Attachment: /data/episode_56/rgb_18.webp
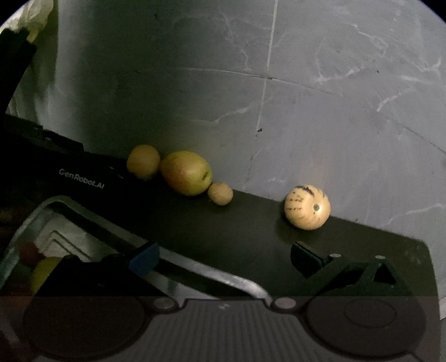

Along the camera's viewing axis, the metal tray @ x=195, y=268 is 164 mm out.
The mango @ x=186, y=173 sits 205 mm from the camera.
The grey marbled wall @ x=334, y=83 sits 140 mm from the camera.
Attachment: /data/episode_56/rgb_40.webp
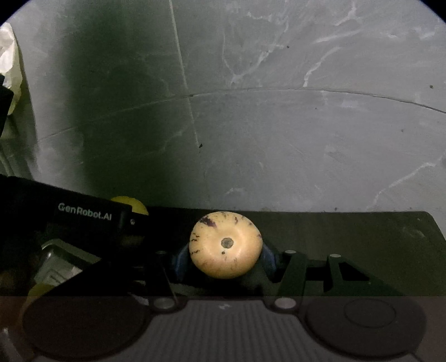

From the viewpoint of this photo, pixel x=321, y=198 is 209 mm away.
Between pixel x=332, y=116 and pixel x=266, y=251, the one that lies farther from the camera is pixel x=332, y=116.
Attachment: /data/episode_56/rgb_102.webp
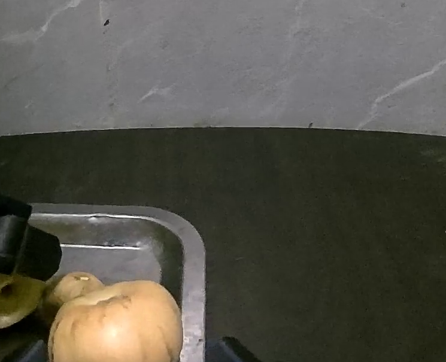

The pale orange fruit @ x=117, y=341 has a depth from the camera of 109 mm.
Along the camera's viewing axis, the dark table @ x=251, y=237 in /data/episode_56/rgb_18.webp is 210 mm out.
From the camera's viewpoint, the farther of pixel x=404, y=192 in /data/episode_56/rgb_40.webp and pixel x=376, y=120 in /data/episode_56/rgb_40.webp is pixel x=404, y=192 in /data/episode_56/rgb_40.webp.
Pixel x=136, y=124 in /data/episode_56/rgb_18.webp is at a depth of 227 mm.
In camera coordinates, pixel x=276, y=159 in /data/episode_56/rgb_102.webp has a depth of 274 mm.
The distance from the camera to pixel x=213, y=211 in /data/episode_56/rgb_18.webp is 228 mm.
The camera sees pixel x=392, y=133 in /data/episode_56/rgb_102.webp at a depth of 314 mm.
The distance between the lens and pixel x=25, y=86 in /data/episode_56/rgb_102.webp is 271 mm.
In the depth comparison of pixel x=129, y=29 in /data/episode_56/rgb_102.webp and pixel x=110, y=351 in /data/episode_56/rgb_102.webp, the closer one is pixel x=110, y=351 in /data/episode_56/rgb_102.webp.
